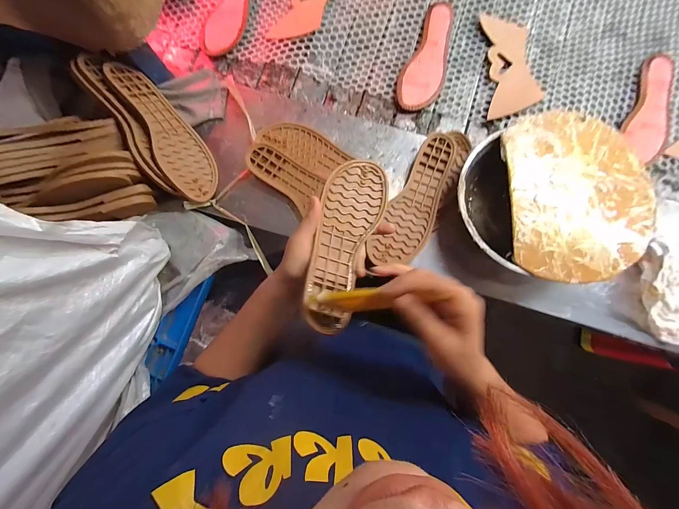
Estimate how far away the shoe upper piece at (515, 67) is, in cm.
52.5
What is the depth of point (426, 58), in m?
0.52
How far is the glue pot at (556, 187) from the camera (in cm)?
43.9
